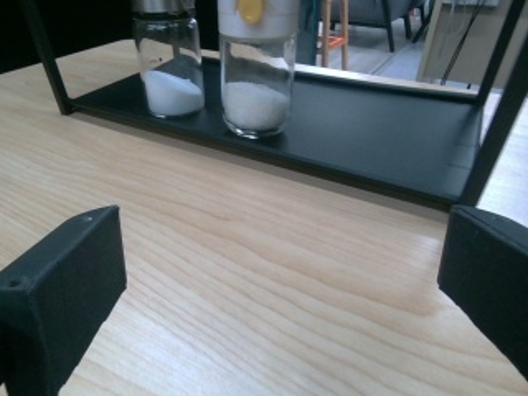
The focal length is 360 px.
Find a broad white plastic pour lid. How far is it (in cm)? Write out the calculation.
Location: (278, 23)
Endpoints: (218, 19), (297, 19)
Span in pixels = 297 − 218 = 79 px
True span ≈ 5.7 cm
Distance = focal length × true span ÷ span in pixels = 360 × 5.7 ÷ 79 = 26.0 cm
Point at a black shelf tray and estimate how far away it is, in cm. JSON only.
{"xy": [375, 136], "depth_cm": 30.5}
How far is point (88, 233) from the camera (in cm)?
7.7
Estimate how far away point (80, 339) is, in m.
0.07
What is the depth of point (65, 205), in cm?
25.5
